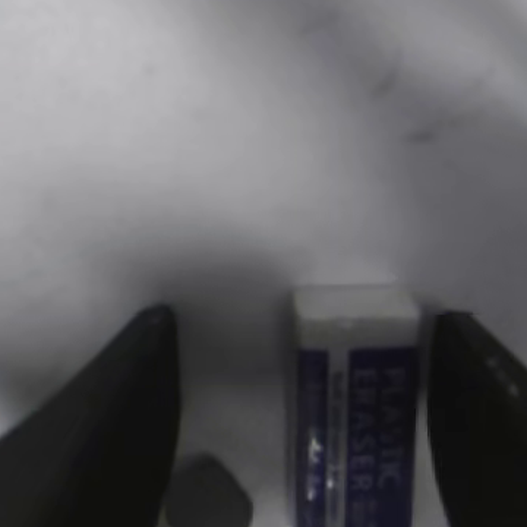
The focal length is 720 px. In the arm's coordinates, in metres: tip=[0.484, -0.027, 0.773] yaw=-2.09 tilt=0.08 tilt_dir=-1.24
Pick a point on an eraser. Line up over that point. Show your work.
Eraser: at (353, 425)
Where the gripper would land: (302, 381)
Gap right in the image ~ 0.008 m
Gap up in the image ~ -0.006 m
Image right, in the arm's axes = (cos(yaw), sin(yaw)) = (cos(-2.09), sin(-2.09)) = (-0.496, -0.868)
Image up, in the arm's axes = (-sin(yaw), cos(yaw)) = (0.868, -0.496)
Move = gap right * image right + gap up * image up = 0.008 * (-0.496, -0.868) + (-0.006) * (0.868, -0.496) = (-0.009, -0.004) m
Target = tip + move = (0.484, -0.027) + (-0.009, -0.004) = (0.475, -0.031) m
Distance to move = sqrt((-0.009)**2 + (-0.004)**2) = 0.010 m
Already lined up (within 0.02 m)? 0.010 < 0.02, so yes
